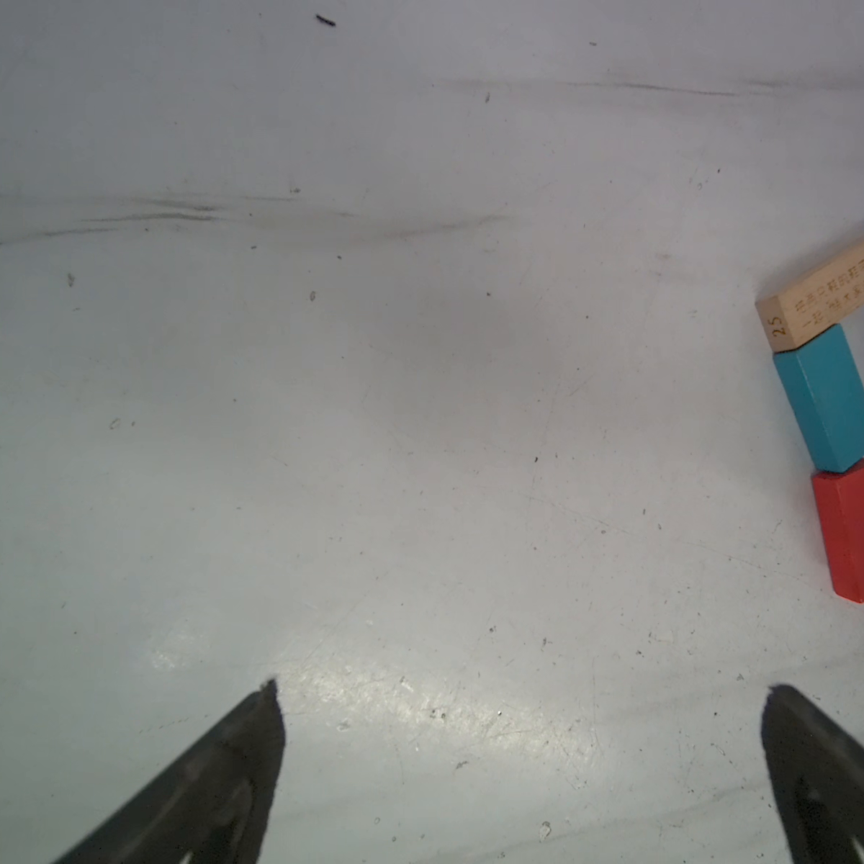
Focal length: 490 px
In the real world, how long is the teal brick at (819, 376)? Answer in centimetres. A rough figure will do.
Answer:
6 centimetres
